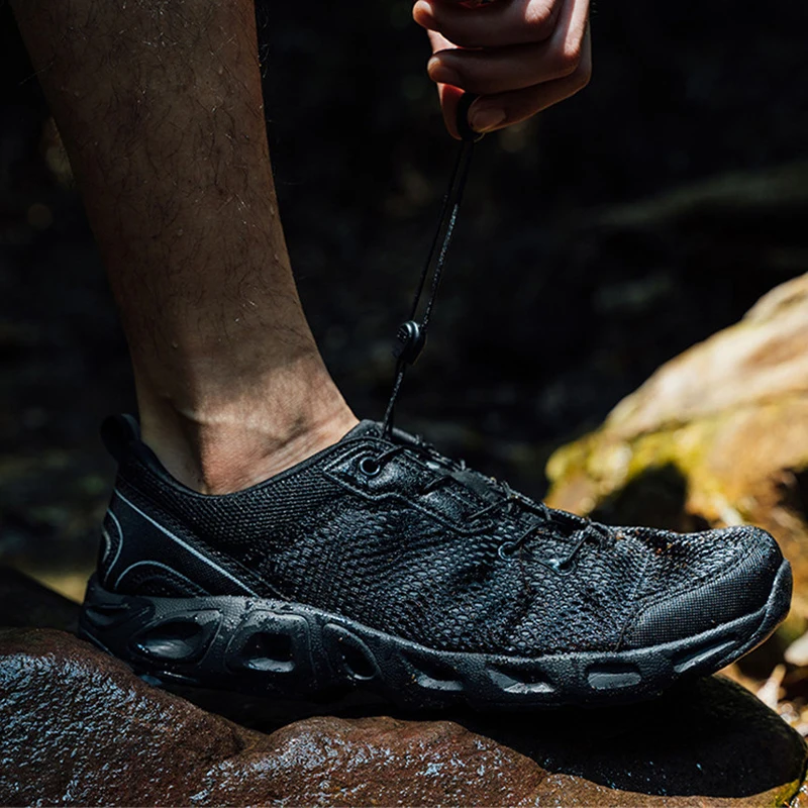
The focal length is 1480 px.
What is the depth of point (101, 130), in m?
0.59
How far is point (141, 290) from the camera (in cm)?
61.2
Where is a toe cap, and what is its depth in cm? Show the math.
Position in the image: (709, 590)
Endpoints: (622, 646), (776, 543)
Size in pixels = √((776 − 622)² + (646 − 543)²) = 185 px
True size ≈ 7.5 cm
Distance from the camera = focal length × true size / size in pixels = 1480 × 7.5 / 185 = 60.0 cm
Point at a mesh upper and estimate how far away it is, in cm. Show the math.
Position in the image: (425, 552)
Endpoints: (117, 487), (718, 608)
Size in pixels = √((718 − 117)² + (608 − 487)²) = 613 px
True size ≈ 25.9 cm
Distance from the camera = focal length × true size / size in pixels = 1480 × 25.9 / 613 = 62.5 cm
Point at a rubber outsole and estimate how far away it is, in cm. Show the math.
Position in the image: (387, 662)
Endpoints: (79, 631), (761, 641)
Size in pixels = √((761 − 79)² + (641 − 631)²) = 682 px
True size ≈ 28.4 cm
Distance from the camera = focal length × true size / size in pixels = 1480 × 28.4 / 682 = 61.6 cm
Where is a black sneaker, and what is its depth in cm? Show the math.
Position in the image: (414, 583)
Endpoints: (101, 563), (783, 613)
Size in pixels = √((783 − 101)² + (613 − 563)²) = 684 px
True size ≈ 28.8 cm
Distance from the camera = focal length × true size / size in pixels = 1480 × 28.8 / 684 = 62.3 cm
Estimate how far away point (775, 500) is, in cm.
80.4
